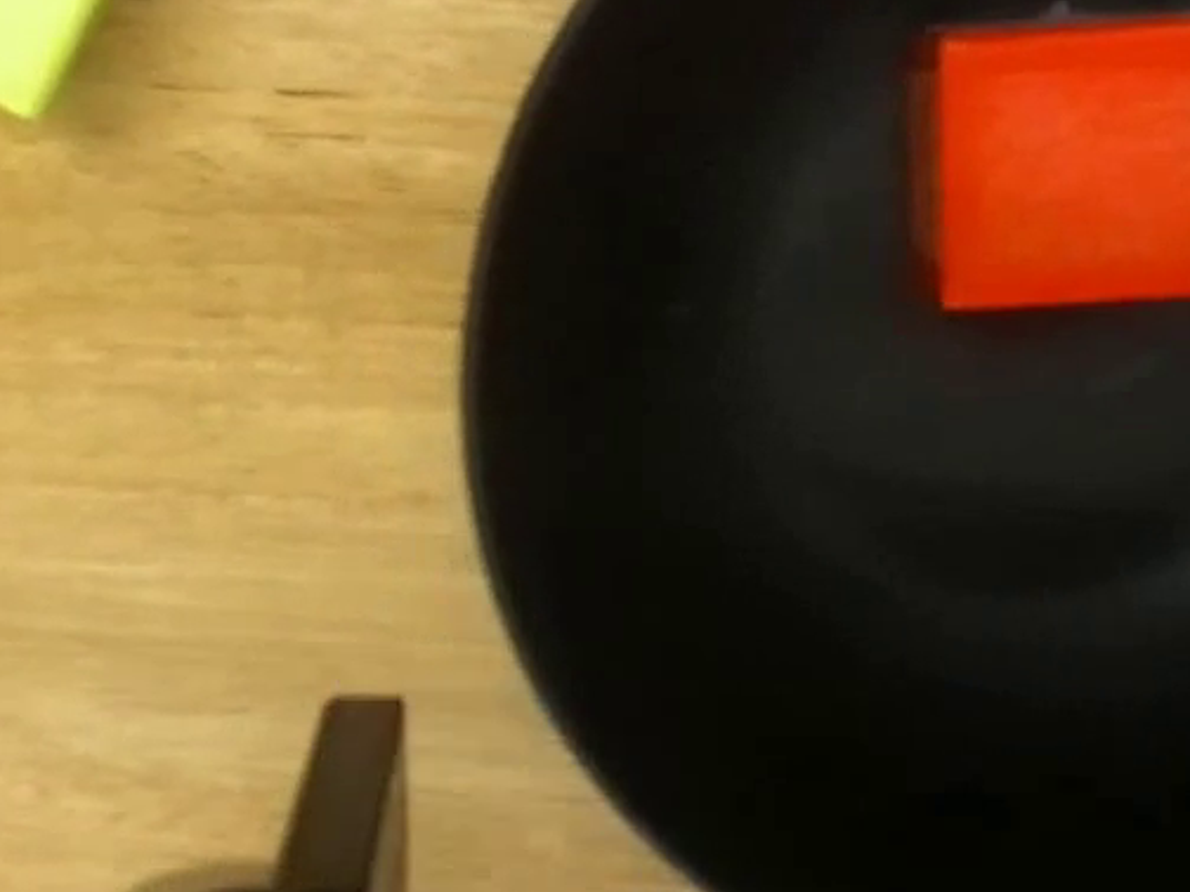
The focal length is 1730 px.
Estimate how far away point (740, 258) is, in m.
0.261
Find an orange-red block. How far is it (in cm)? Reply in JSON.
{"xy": [1084, 161], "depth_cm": 23.1}
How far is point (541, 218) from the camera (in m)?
0.209
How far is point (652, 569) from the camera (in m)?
0.249
